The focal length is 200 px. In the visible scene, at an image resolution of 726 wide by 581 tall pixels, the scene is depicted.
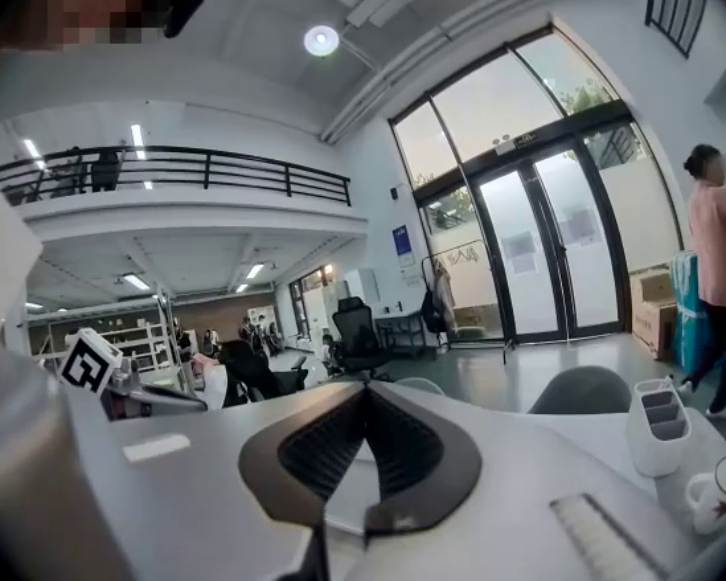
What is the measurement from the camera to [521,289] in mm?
2170

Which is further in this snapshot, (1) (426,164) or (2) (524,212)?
(1) (426,164)

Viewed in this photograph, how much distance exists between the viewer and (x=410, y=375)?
2398 mm

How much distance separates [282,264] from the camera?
5020 mm

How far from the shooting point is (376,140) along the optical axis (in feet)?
10.341

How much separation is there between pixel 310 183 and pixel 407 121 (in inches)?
83.01

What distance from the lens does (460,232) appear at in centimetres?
264.1

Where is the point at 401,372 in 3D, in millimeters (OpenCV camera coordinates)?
(507, 1099, 2538)

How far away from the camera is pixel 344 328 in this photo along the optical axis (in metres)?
2.374

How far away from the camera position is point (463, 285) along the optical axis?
2681 millimetres

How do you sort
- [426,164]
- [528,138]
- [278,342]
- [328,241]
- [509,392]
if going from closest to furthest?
[509,392]
[528,138]
[426,164]
[328,241]
[278,342]

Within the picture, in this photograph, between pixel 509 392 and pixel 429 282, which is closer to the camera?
pixel 509 392

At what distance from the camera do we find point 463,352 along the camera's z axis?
2620mm

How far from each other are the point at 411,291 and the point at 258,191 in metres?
2.802

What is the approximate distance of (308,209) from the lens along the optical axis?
110.03 inches

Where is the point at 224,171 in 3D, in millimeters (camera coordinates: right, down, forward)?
(-1979, -1667, 2246)

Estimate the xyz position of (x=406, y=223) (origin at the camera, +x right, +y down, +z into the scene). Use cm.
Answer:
(68.8, -106.6, 300.9)

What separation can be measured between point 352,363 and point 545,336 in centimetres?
246.6

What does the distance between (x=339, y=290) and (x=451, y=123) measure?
11.271ft

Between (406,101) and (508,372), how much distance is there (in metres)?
4.416

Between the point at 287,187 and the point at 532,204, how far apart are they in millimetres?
3516

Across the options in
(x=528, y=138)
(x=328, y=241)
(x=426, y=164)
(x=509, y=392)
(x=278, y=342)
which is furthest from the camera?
(x=278, y=342)
